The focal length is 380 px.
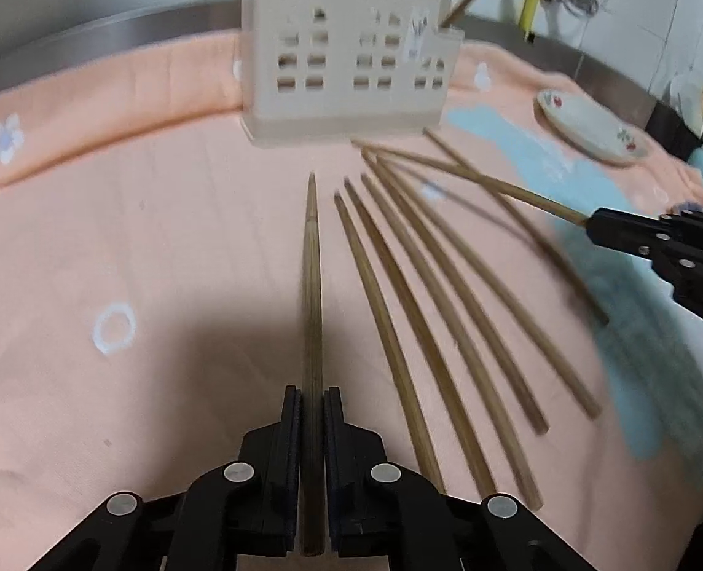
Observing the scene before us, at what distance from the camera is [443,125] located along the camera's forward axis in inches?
14.69

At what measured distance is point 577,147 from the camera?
1.390 ft

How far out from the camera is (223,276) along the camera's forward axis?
0.195m

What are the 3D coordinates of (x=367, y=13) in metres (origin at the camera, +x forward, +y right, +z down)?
(0.230, 0.017, -0.203)

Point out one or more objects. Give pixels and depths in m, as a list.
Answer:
- single wooden chopstick (310, 287): 0.197 m

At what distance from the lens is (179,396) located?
0.484 feet

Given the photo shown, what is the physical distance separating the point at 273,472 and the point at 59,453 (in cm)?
11.7

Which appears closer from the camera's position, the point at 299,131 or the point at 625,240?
the point at 625,240

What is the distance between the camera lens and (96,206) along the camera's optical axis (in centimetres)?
21.9

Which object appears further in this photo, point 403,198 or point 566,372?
point 403,198

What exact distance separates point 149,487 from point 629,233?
0.850 feet

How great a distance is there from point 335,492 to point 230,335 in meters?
0.114

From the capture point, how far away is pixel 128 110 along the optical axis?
0.264 metres

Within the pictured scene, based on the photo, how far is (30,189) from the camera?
0.226 meters

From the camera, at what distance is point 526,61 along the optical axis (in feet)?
1.550

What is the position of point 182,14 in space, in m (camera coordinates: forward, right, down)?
(0.247, -0.141, -0.244)

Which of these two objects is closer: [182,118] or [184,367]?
[184,367]

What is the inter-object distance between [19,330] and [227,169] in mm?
183
